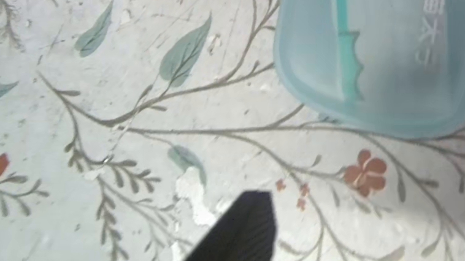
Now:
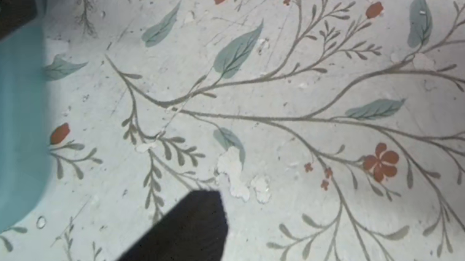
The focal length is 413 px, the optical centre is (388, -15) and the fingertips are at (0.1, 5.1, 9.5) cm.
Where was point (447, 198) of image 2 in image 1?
[448, 210]
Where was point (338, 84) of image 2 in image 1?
[307, 82]
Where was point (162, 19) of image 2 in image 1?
[95, 22]
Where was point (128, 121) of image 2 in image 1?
[71, 145]
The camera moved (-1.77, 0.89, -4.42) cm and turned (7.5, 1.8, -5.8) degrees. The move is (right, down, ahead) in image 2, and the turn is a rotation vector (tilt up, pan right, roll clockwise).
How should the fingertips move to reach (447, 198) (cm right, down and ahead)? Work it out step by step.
Match in image 1: (448, 210)
Lens distortion: small
With the camera's turn undone = (448, 210) rotated by (-7.5, -1.8, 5.8) degrees = (412, 290)
Parallax in y = 290 - 198 = 92 px
Pixels from centre = 290 - (-15) = 305 px
Depth = (focal length × move down - pixels from centre × move ahead) / parallax = (413 × 0.89 - 305 × (-4.42)) / 92 = (367.57 - (-1348.1)) / 92 = 1715.67 / 92 = 18.6 cm
Right of the camera ≈ 2.7 cm
Down from the camera ≈ 9.0 cm
From the fingertips = (right, down, depth) - fingertips = (2.7, 9.0, 18.6) - (0.1, 5.1, 9.5) = (2.6, 3.9, 9.1) cm
Would the fingertips close on that exact spot? no
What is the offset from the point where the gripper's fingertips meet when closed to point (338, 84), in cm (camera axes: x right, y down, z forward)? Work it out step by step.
Match in image 1: (307, 82)
Lens distortion: small
With the camera's turn undone = (307, 82) rotated by (-7.5, -1.8, 5.8) degrees = (277, 132)
Parallax in x = 277 - 338 = -61 px
Pixels from centre = 277 - 388 = -111 px
Depth = (focal length × move right - pixels from centre × move ahead) / parallax = (413 × (-1.77) - (-111) × (-4.42)) / (-61) = (-731.01 - 490.62) / (-61) = -1221.63 / (-61) = 20.0 cm
Right of the camera ≈ -2.4 cm
Down from the camera ≈ 4.5 cm
From the fingertips = (right, down, depth) - fingertips = (-2.4, 4.5, 20.0) - (0.1, 5.1, 9.5) = (-2.5, -0.6, 10.5) cm
Would the fingertips close on that exact spot? no
